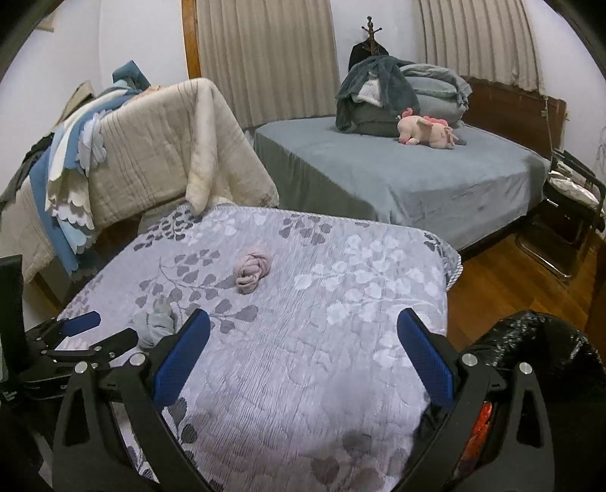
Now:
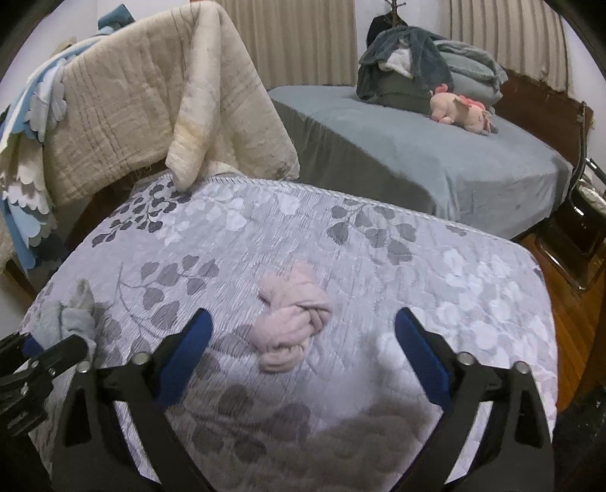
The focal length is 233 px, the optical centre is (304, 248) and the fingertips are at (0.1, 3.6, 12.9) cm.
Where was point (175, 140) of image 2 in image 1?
[191, 183]
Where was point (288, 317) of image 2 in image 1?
[246, 260]
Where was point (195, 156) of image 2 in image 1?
[204, 193]
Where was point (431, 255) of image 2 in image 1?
[338, 239]
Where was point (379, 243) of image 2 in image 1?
[307, 235]
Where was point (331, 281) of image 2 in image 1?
[276, 254]
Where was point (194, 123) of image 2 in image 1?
[202, 172]
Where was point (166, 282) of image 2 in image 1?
[190, 262]
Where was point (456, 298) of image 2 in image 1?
[347, 259]
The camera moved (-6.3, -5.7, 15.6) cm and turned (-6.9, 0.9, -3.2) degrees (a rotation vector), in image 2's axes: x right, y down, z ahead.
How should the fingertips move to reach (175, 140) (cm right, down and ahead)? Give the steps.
Match in image 1: (191, 183)
Lens distortion: too large to triangulate
Estimated depth ≈ 23.4 cm
Right of the camera ≈ -15.9 cm
Down from the camera ≈ -13.4 cm
Offset = (right, down, depth) − fingertips = (-15.9, -13.4, 23.4) − (0.1, 3.6, 12.9) = (-16.0, -17.0, 10.5) cm
If I closed now, would that point be between the fingertips? no
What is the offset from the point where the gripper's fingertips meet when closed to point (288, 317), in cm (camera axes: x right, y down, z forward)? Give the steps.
Match in image 1: (246, 260)
Lens distortion: small
Without the rotation = (246, 260) rotated by (6.9, -0.9, 3.2) degrees = (242, 229)
Parallax in y = 229 − 317 = -88 px
Pixels from centre = 229 − 248 = -19 px
Depth = (focal length × move down − pixels from centre × move ahead) ÷ parallax = (233 × (-5.7) − (-19) × 15.6) ÷ (-88) = (-1328.1 − (-296.4)) ÷ (-88) = -1031.7 ÷ (-88) = 11.7 cm
Right of the camera = (x − centre x) × depth ÷ focal length = (288 − 304) × 11.7 ÷ 233 = -0.8 cm
Down from the camera = (y − centre y) × depth ÷ focal length = (317 − 248) × 11.7 ÷ 233 = 3.5 cm
Offset = (right, down, depth) − fingertips = (-0.8, 3.5, 11.7) − (0.1, 3.6, 12.9) = (-0.9, -0.1, -1.2) cm
If I closed now, would that point be between the fingertips? yes
